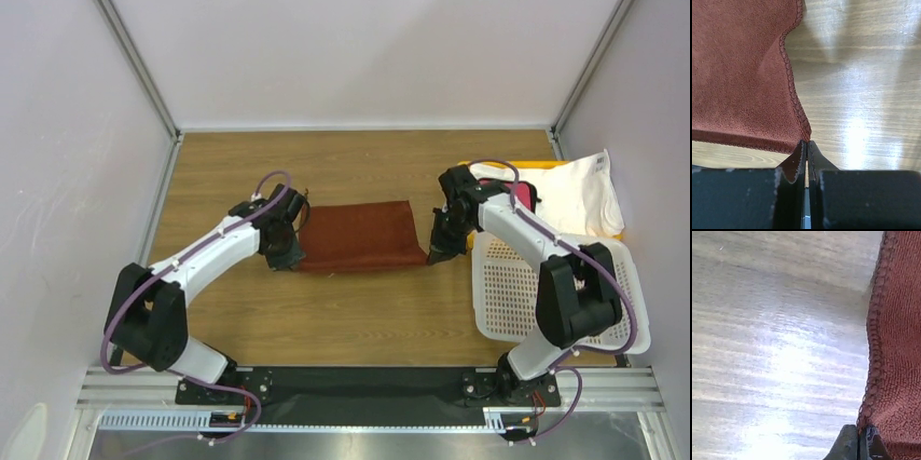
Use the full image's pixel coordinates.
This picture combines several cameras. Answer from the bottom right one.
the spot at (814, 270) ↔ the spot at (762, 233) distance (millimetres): 28
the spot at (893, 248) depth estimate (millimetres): 177
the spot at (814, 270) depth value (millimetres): 186
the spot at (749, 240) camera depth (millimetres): 181
